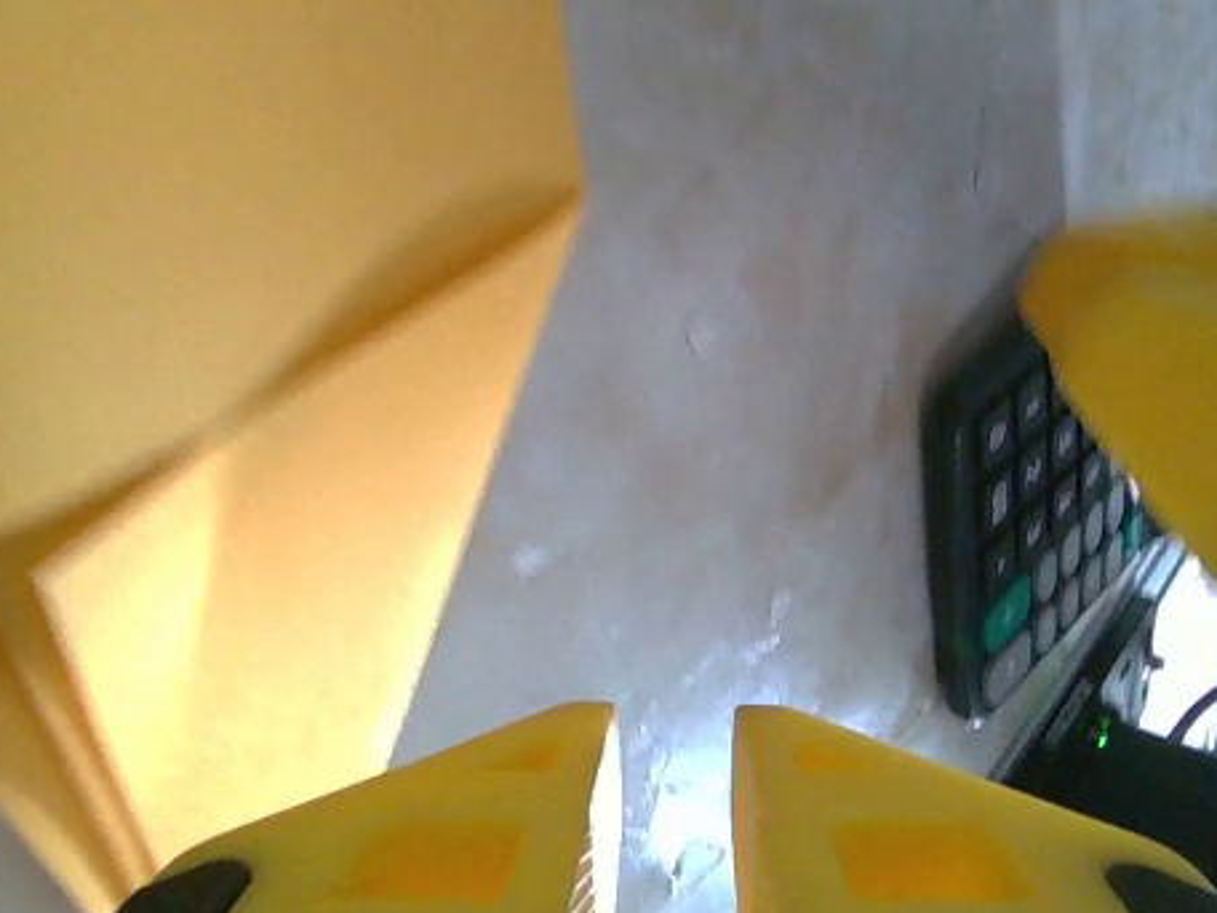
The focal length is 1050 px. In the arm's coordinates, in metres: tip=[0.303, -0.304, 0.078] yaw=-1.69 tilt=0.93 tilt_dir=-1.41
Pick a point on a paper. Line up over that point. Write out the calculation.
Paper: at (180, 124)
Where the gripper would land: (279, 571)
Offset right in the image ≈ -0.008 m
Offset up in the image ≈ 0.054 m
Image right, in the arm's axes = (cos(yaw), sin(yaw)) = (cos(-1.69), sin(-1.69)) = (-0.119, -0.993)
Image up, in the arm's axes = (-sin(yaw), cos(yaw)) = (0.993, -0.119)
Move = offset right * image right + offset up * image up = -0.008 * (-0.119, -0.993) + 0.054 * (0.993, -0.119) = (0.055, 0.002) m
Goal = tip + move = (0.303, -0.304) + (0.055, 0.002) = (0.358, -0.302) m
Distance to move = sqrt(0.055^2 + 0.002^2) = 0.055 m
Lined up to begin with (within 0.02 m)? 0.055 >= 0.02, so no
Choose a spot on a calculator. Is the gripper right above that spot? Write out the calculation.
Calculator: at (1034, 524)
Where the gripper would land: (279, 571)
Offset right in the image ≈ 0.220 m
Offset up in the image ≈ -0.056 m, ignoring height (the point only appears above the landing spot because of the viewpoint)
Image right, in the arm's axes = (cos(yaw), sin(yaw)) = (cos(-1.69), sin(-1.69)) = (-0.119, -0.993)
Image up, in the arm's axes = (-sin(yaw), cos(yaw)) = (0.993, -0.119)
Move = offset right * image right + offset up * image up = 0.220 * (-0.119, -0.993) + (-0.056) * (0.993, -0.119) = (-0.082, -0.212) m
Goal = tip + move = (0.303, -0.304) + (-0.082, -0.212) = (0.221, -0.516) m
Distance to move = sqrt((-0.082)^2 + (-0.212)^2) = 0.227 m
Lined up (within 0.02 m)? 0.227 >= 0.02, so no
